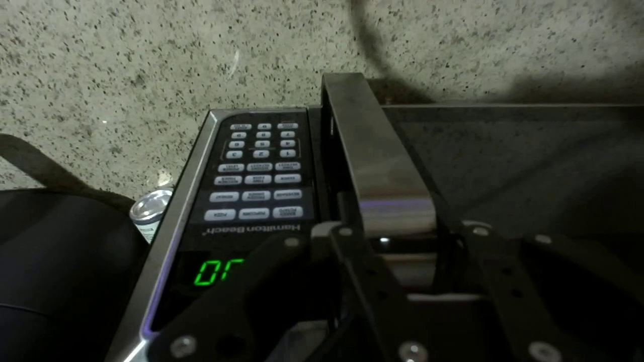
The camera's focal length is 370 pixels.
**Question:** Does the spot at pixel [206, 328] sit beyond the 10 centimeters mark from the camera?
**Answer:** no

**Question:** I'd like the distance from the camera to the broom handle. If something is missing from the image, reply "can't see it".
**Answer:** can't see it

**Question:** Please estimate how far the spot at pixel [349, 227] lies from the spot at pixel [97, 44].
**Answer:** around 30.7 centimeters

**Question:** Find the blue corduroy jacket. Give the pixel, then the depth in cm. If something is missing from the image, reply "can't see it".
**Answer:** can't see it

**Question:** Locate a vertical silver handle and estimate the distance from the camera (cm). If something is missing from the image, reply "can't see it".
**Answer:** [375, 145], 18.2 centimeters

